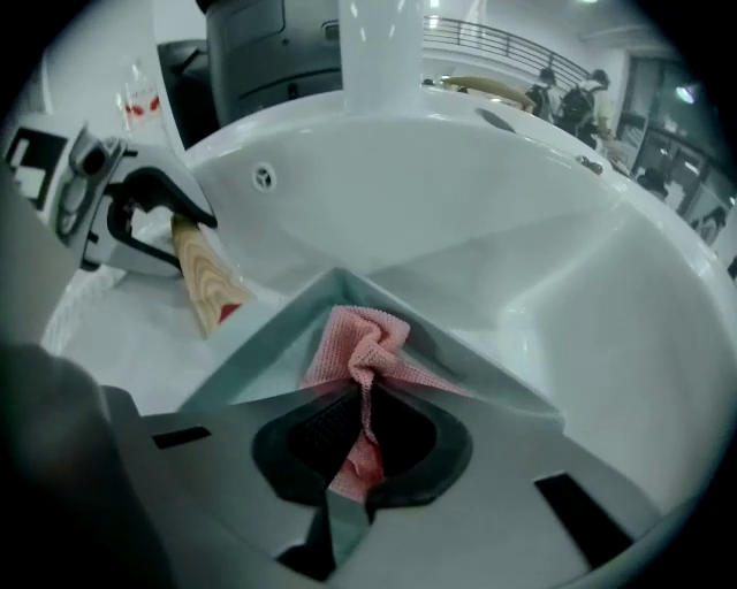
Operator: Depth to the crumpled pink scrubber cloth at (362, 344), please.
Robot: 0.107 metres.
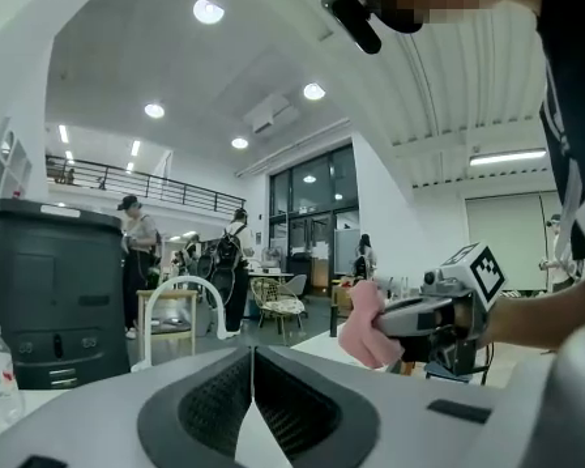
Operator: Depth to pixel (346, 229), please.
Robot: 5.617 metres.
